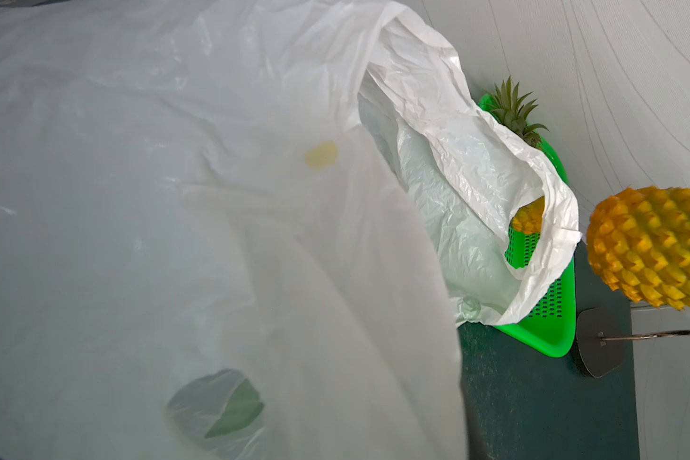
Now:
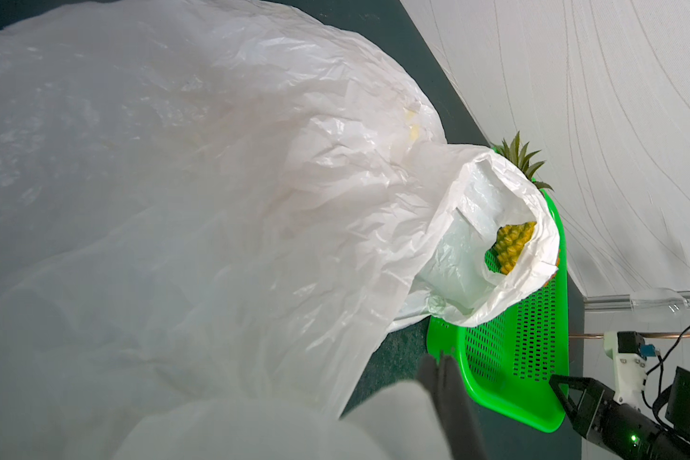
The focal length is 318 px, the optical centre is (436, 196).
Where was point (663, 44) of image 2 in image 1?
[674, 25]
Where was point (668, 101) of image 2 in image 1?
[689, 83]
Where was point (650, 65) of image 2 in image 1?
[663, 48]
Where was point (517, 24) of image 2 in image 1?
[518, 30]
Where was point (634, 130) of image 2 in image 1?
[657, 117]
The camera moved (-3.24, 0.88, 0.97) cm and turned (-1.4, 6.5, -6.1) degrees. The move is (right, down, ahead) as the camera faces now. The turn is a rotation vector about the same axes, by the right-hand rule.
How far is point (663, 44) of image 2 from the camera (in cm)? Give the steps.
Match in image 1: (674, 25)
Lens distortion: small, but non-square pixels can throw off triangulation
Depth ≈ 50.7 cm
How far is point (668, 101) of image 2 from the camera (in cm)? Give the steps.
Match in image 1: (689, 83)
Lens distortion: small, but non-square pixels can throw off triangulation
Depth ≈ 56.1 cm
